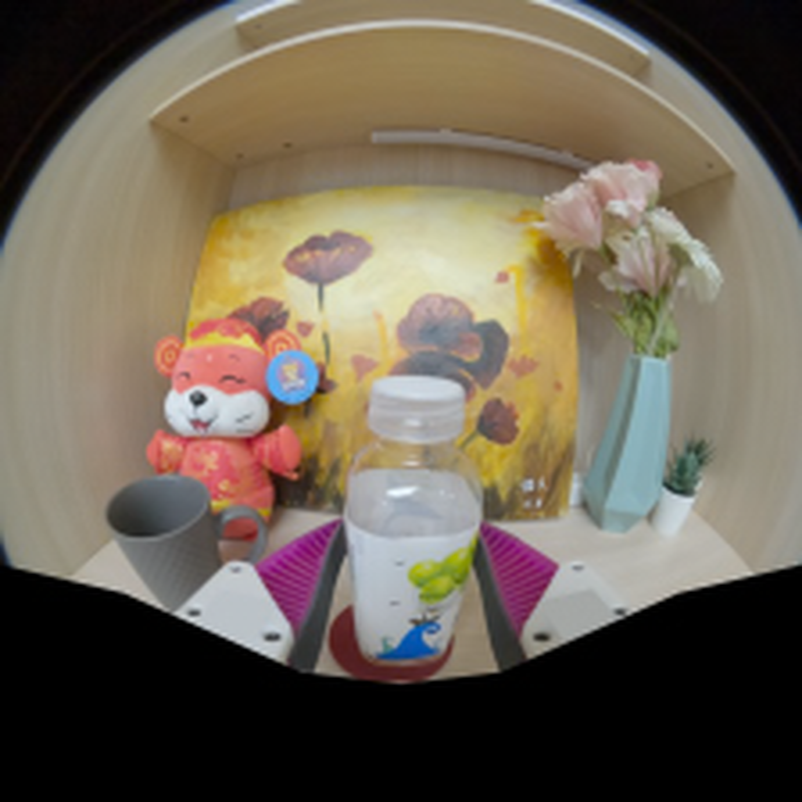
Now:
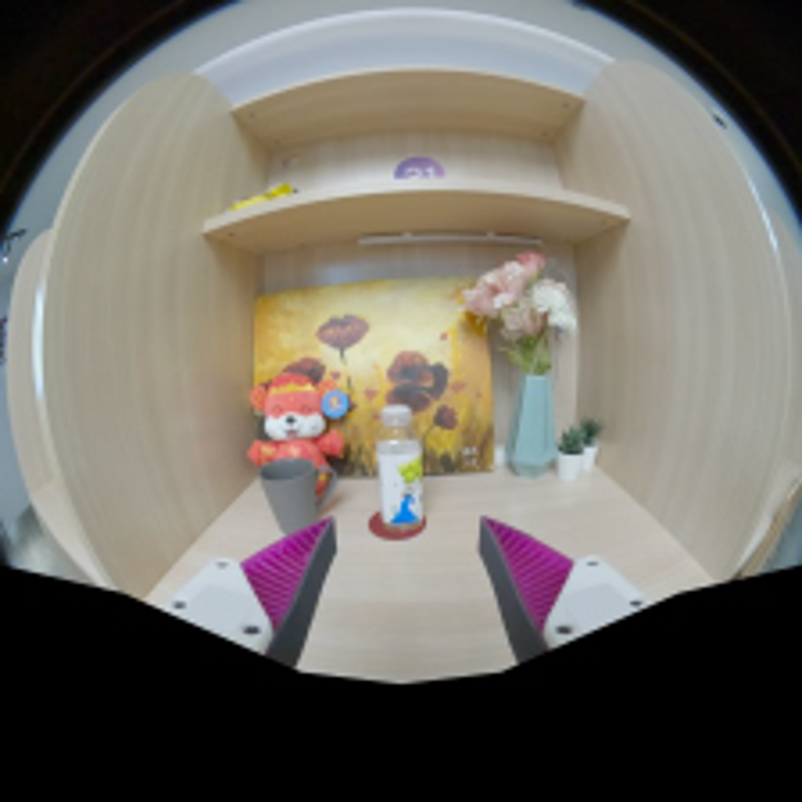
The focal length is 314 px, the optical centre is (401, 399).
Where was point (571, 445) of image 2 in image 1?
[686, 481]
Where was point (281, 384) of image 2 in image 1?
[201, 334]
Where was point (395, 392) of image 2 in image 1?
[409, 365]
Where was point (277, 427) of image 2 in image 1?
[178, 412]
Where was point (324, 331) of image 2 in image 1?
[296, 256]
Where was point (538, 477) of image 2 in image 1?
[630, 531]
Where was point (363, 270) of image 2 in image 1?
[373, 178]
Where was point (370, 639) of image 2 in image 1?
out of view
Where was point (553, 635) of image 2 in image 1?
on the gripper
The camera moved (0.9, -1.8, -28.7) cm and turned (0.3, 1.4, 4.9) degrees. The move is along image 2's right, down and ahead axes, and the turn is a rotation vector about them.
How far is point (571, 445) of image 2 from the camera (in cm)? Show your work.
Same point in image 1: (686, 481)
Lens distortion: too large to triangulate
Depth by eye ≈ 53.9 cm
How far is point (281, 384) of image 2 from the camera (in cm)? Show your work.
Same point in image 1: (201, 334)
Lens distortion: too large to triangulate
Depth by eye ≈ 54.3 cm
